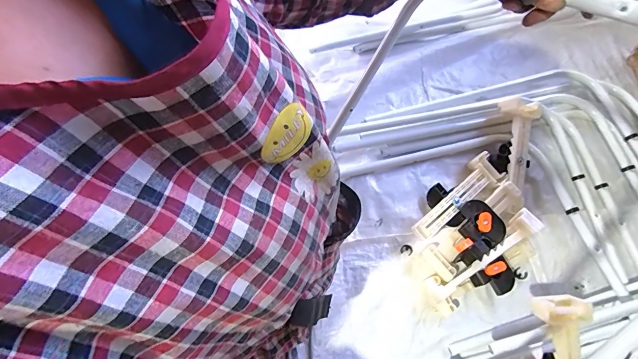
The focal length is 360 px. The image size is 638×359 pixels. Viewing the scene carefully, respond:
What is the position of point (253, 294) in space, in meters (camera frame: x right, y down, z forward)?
(-0.038, 0.067, 0.213)

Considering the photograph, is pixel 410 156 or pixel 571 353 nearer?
pixel 571 353

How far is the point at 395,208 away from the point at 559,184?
295 millimetres

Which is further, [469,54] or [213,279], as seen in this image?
[469,54]

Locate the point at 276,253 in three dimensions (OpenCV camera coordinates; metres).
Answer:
(-0.025, 0.044, 0.217)

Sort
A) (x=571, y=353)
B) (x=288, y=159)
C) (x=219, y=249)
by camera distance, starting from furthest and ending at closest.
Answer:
(x=571, y=353)
(x=288, y=159)
(x=219, y=249)

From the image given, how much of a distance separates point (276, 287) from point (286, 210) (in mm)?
48

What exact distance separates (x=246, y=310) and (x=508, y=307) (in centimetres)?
50.9

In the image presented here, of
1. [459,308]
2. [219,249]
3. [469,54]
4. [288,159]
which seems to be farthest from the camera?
[469,54]

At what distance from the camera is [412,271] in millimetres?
600

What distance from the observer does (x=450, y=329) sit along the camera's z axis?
565mm

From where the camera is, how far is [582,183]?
64.5cm

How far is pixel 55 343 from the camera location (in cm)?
14.6

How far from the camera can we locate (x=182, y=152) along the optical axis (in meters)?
0.170

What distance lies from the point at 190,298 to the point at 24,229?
7.9 cm

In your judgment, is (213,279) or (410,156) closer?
(213,279)

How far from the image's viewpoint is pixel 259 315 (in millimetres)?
230

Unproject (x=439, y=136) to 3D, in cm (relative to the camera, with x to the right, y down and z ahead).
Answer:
(23.0, -8.2, 69.4)

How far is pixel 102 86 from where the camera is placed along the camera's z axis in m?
0.125

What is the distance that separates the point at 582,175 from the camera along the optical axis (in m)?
0.641

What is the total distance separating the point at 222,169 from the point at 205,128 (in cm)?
3.6

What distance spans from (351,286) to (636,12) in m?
0.471

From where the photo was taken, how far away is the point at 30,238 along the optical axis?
123mm
